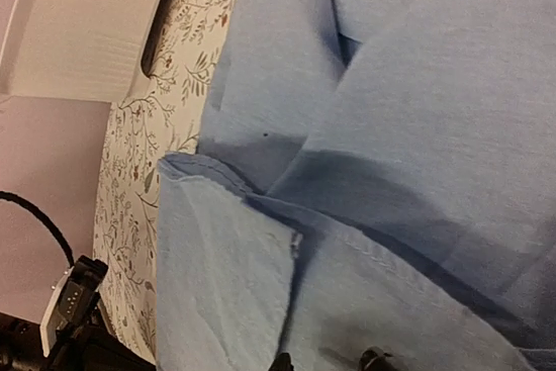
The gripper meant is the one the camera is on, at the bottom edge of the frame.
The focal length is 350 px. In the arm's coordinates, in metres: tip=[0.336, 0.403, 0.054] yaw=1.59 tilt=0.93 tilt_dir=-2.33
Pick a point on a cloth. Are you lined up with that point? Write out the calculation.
Cloth: at (425, 110)
Where the gripper would land if lowered vertically: (355, 353)
Offset right in the picture ≈ 0.028 m
Offset up in the picture ≈ 0.073 m
Picture right, in the arm's axes = (cos(yaw), sin(yaw)) = (cos(1.59), sin(1.59)) = (-0.019, 1.000)
Picture up, in the arm's axes = (-sin(yaw), cos(yaw)) = (-1.000, -0.019)
Move = offset right · picture right + offset up · picture up = 0.028 · (-0.019, 1.000) + 0.073 · (-1.000, -0.019) = (-0.074, 0.027) m
Goal = tip + move = (0.336, 0.403) + (-0.074, 0.027) = (0.262, 0.430) m
Length of the move = √((-0.074)² + 0.027²) = 0.079 m
Lined up (within 0.02 m)? 0.079 ≥ 0.02, so no
